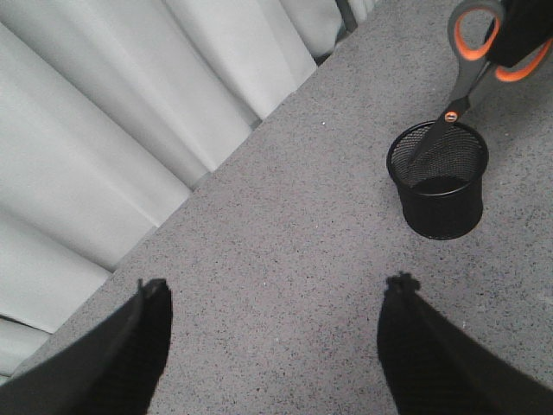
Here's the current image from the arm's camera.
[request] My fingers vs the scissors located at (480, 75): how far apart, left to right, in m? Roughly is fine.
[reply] Around 0.17 metres right.
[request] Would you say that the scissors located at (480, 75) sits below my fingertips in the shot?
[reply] No.
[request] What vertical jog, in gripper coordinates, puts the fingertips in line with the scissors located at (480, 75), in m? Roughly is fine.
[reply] Move 0.04 metres up.
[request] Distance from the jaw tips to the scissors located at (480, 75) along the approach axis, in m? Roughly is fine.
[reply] About 0.25 metres.
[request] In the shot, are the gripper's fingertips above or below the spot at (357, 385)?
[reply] In the shot, the gripper's fingertips are above the spot at (357, 385).
